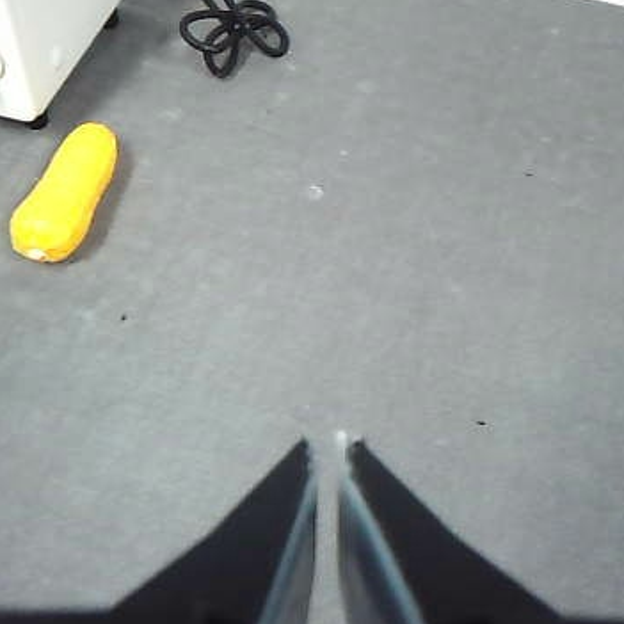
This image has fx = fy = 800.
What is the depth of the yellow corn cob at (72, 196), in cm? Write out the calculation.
Actual size ≈ 4.1 cm
Opposite edges: (43, 176), (92, 210)
Size in the image = sqrt((92 - 43)^2 + (210 - 176)^2) = 60 px
Distance = focal length * actual size / size in the image = 800 * 4.1 / 60 = 54.7 cm
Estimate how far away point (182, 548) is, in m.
0.453
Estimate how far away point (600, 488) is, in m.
0.499
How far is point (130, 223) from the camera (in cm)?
59.0
